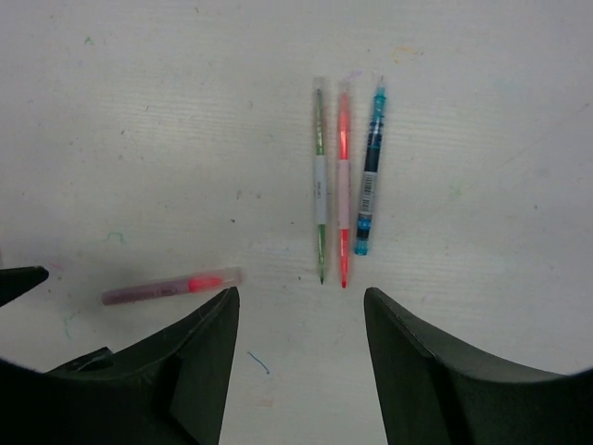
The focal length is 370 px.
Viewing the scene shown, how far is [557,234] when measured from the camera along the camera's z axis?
0.249 metres

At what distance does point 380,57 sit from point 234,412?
293mm

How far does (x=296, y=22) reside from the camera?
248mm

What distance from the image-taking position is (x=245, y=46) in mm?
254

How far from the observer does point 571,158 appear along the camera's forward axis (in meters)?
0.241

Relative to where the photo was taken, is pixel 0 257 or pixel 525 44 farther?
pixel 0 257

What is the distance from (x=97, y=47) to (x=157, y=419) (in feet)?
0.949

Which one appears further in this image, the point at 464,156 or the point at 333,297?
the point at 333,297

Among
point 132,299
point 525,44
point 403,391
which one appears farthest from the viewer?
point 132,299

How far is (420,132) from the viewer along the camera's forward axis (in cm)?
24.9

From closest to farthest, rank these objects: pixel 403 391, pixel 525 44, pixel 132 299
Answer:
pixel 403 391, pixel 525 44, pixel 132 299

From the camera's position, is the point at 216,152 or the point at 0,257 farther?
the point at 0,257

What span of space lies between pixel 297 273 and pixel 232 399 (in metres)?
0.121

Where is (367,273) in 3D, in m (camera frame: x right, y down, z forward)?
(0.047, 0.033, 0.268)

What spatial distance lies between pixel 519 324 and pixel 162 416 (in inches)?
10.54

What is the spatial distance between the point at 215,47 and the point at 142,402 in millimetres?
253

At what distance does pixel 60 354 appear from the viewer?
0.310 meters

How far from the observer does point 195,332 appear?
0.095m

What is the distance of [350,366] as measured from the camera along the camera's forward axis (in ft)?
0.922

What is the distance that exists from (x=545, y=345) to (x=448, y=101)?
0.188 meters

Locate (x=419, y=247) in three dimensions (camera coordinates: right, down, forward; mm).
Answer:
(83, 13, 261)

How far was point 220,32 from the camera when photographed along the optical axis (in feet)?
0.834

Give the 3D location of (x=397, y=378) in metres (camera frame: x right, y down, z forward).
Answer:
(0.025, 0.040, 0.096)
